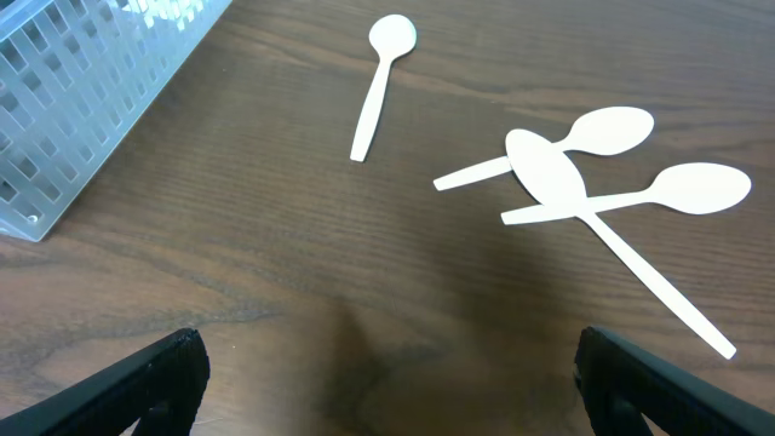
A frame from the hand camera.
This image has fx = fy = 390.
Estimate the gripper-frame move that brings the fingertips to the single spoon at pixel (378, 84). Give it in inches.
Answer: 0.2 inches left, 1.6 inches up, 9.0 inches forward
